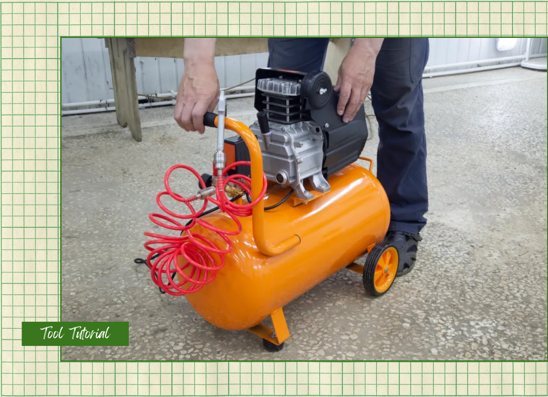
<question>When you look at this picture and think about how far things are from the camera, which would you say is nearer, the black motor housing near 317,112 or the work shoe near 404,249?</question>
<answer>the black motor housing</answer>
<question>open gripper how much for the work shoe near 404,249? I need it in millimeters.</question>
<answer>approximately 105 millimeters</answer>
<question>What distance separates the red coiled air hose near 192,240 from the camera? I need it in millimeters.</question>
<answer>approximately 2008 millimeters</answer>
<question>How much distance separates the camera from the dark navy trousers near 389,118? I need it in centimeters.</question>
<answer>approximately 244.8 centimeters</answer>
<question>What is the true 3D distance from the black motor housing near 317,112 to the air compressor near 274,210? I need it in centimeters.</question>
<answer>approximately 27.6 centimeters</answer>
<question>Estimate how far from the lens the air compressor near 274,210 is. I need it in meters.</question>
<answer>approximately 2.142 meters</answer>
